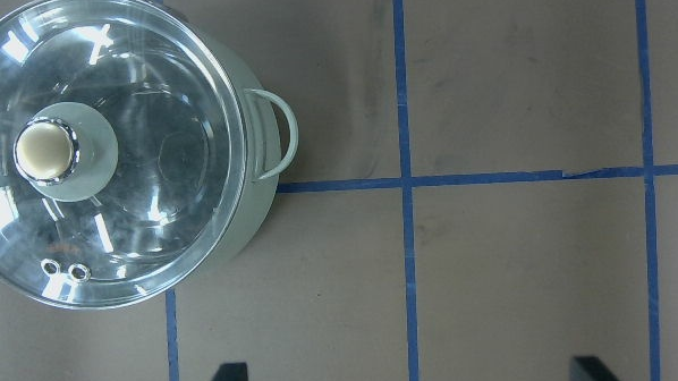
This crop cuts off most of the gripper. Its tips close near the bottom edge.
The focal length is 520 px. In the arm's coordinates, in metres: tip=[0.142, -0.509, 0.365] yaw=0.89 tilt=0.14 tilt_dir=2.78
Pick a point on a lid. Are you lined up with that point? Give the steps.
Lid: pixel (147, 167)
Where the gripper would land: (395, 250)
Gap right in the picture ≈ -0.206 m
Gap up in the picture ≈ 0.081 m
Picture right, in the arm's axes = (cos(yaw), sin(yaw)) = (cos(0.89), sin(0.89)) = (0.629, 0.777)
Picture up, in the arm's axes = (-sin(yaw), cos(yaw)) = (-0.777, 0.629)
Move = gap right * picture right + gap up * picture up = -0.206 * (0.629, 0.777) + 0.081 * (-0.777, 0.629) = (-0.193, -0.109) m
Goal = tip + move = (0.142, -0.509) + (-0.193, -0.109) = (-0.051, -0.618) m
Length of the move = sqrt((-0.193)^2 + (-0.109)^2) = 0.222 m
Lined up (within 0.02 m)? 0.222 >= 0.02, so no
